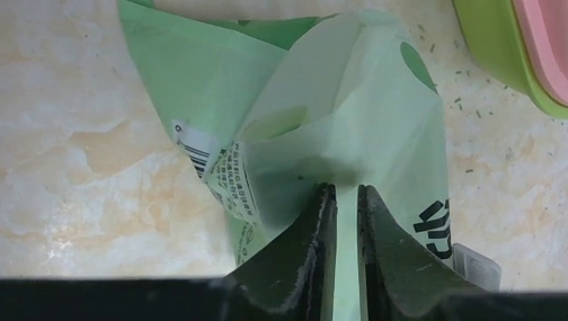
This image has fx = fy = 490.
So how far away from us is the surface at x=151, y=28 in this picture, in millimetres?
Around 257mm.

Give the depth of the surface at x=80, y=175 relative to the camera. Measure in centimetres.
Around 28.6cm.

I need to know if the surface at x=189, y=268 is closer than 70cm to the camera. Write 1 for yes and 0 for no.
1

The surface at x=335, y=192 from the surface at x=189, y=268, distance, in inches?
Around 7.8in.

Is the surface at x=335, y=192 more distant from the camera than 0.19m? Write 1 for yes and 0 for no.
0

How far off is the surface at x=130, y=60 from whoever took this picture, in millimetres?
Around 280mm.

